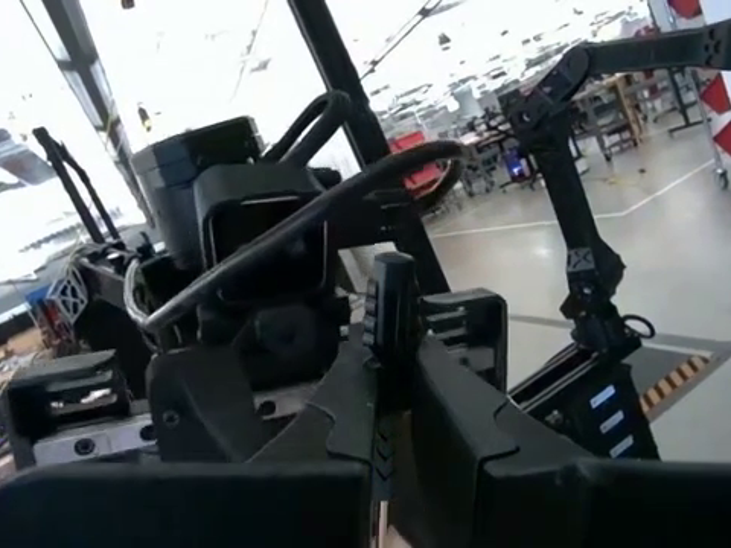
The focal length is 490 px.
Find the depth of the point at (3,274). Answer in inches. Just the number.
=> 168.3
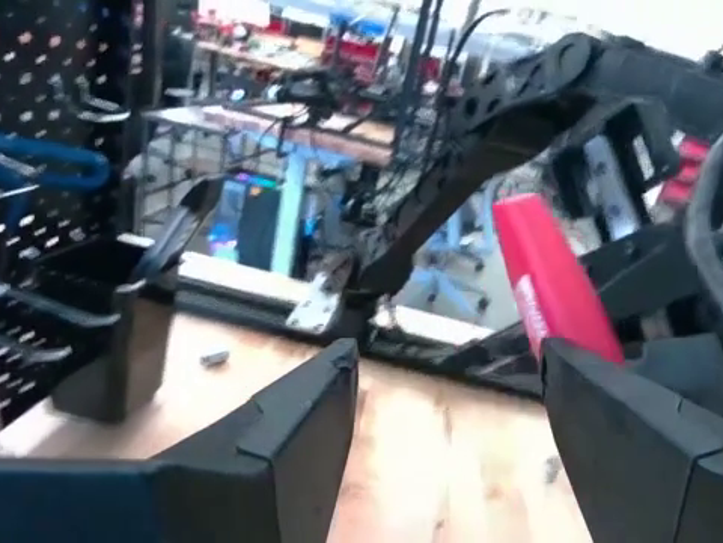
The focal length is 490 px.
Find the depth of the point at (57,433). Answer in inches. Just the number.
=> 17.5
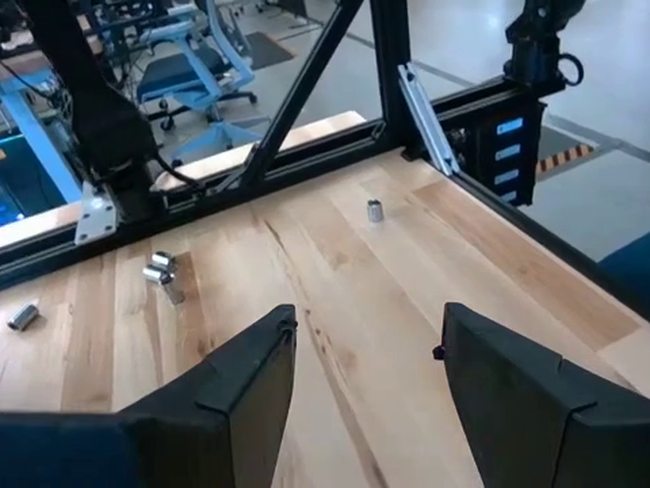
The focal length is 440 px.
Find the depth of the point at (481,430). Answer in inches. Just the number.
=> 3.3
